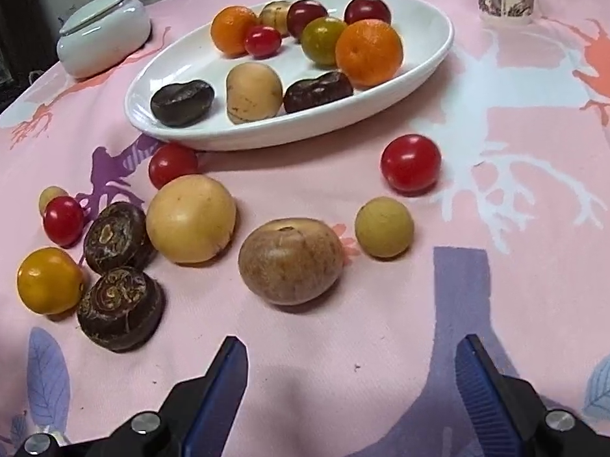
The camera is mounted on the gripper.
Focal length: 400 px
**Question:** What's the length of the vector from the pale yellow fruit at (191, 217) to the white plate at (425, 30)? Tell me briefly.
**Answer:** Straight line: 23 cm.

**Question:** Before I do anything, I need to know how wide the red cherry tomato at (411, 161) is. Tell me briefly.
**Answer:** Best guess: 3 cm.

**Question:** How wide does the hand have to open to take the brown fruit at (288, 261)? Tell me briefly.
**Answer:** I'd put it at 4 cm.

